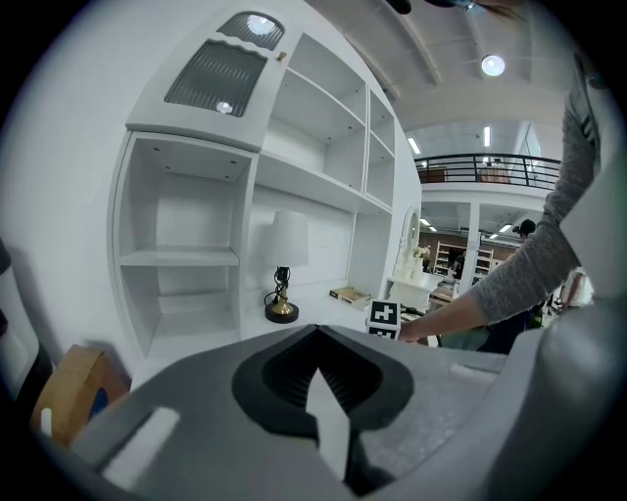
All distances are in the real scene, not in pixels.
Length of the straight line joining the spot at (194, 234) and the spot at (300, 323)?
roughly 482 mm

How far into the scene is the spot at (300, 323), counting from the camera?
roughly 502 mm

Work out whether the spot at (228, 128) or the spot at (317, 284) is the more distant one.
the spot at (317, 284)

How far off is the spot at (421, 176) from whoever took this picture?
roughly 3348 mm

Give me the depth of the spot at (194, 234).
roughly 413 mm

